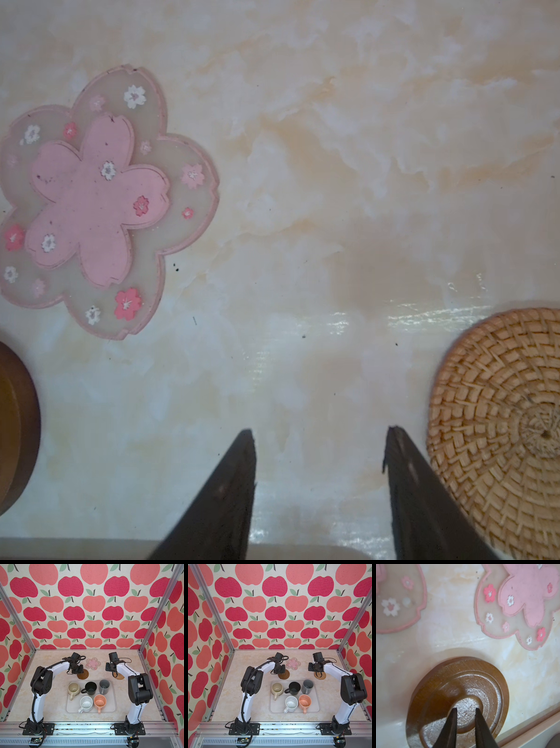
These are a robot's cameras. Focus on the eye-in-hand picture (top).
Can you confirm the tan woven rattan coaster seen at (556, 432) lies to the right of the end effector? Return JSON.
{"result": true}
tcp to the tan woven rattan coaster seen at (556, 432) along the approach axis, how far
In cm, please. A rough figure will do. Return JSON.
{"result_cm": 3}
